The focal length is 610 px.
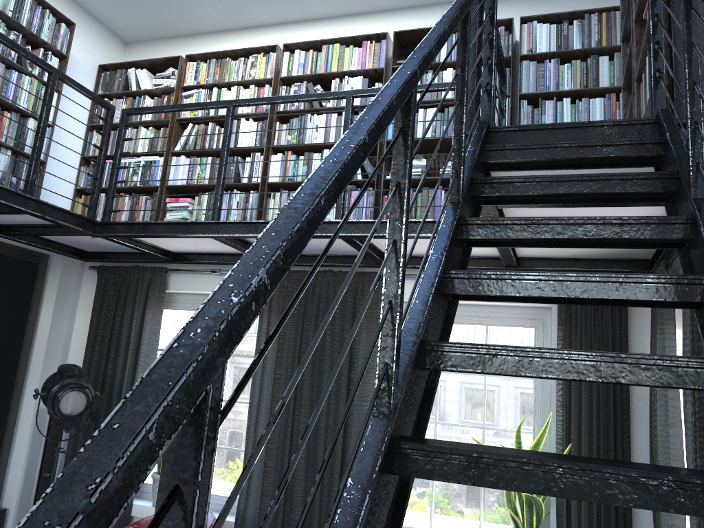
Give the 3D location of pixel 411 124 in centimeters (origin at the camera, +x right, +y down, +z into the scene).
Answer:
(10, -20, 108)

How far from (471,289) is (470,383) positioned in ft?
9.64

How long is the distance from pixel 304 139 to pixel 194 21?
169 centimetres

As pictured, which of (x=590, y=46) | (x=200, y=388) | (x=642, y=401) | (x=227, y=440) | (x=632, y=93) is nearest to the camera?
(x=200, y=388)

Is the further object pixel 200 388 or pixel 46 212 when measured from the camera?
pixel 46 212

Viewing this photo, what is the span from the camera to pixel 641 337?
3725 mm

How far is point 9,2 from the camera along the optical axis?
4.23 metres

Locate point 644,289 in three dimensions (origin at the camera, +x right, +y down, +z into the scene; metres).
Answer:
(0.60, 0.10, 1.25)

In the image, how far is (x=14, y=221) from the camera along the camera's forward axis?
423 centimetres

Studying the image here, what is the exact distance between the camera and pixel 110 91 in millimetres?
5302

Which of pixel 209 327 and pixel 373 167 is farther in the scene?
pixel 373 167

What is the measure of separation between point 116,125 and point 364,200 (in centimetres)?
239

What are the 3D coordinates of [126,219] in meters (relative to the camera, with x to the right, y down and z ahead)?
(-1.81, -0.16, 4.90)

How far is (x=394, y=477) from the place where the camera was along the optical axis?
3.37 feet

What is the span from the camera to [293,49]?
4.84m

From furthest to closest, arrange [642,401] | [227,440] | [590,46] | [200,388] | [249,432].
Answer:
[227,440] → [249,432] → [590,46] → [642,401] → [200,388]

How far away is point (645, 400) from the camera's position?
3636mm

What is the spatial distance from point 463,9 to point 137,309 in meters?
4.01

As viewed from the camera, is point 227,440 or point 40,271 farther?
point 40,271

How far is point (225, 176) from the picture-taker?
12.8 ft

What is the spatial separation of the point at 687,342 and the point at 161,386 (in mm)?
2458

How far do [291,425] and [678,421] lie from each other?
238 centimetres

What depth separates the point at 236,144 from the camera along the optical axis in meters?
4.74
